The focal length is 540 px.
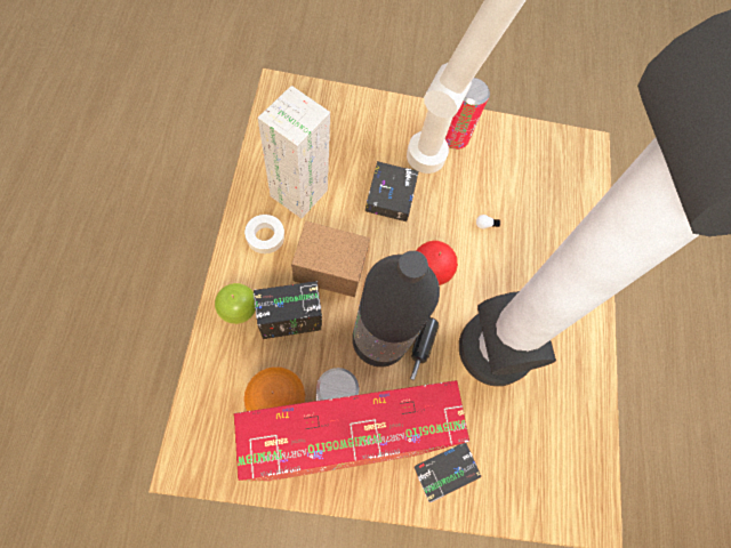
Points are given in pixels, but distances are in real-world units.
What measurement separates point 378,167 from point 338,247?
0.187 meters

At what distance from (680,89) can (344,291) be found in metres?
0.605

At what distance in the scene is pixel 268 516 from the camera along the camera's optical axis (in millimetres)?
1322

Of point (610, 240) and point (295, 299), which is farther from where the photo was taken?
point (295, 299)

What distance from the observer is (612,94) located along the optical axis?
74.29 inches

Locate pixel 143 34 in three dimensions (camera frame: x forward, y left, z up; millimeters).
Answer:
(1799, 720, 776)

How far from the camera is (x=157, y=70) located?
1754 mm

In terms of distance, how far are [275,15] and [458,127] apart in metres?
1.245

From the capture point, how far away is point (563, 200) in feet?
3.142

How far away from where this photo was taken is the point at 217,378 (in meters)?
0.799

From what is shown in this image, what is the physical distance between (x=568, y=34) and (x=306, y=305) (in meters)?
1.729

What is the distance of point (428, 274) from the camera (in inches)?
23.35

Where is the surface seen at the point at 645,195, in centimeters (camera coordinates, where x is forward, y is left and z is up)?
(35.2, -18.6, 5.2)

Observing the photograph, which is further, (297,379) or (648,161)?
(297,379)

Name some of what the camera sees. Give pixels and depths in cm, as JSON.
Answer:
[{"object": "can", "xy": [467, 115], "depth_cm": 88.2}, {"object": "box", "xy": [296, 150], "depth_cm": 71.7}, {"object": "card", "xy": [447, 472], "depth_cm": 77.6}]

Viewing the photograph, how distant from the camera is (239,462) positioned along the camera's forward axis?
0.474m

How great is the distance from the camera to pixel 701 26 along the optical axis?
0.286m

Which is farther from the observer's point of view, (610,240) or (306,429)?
(306,429)
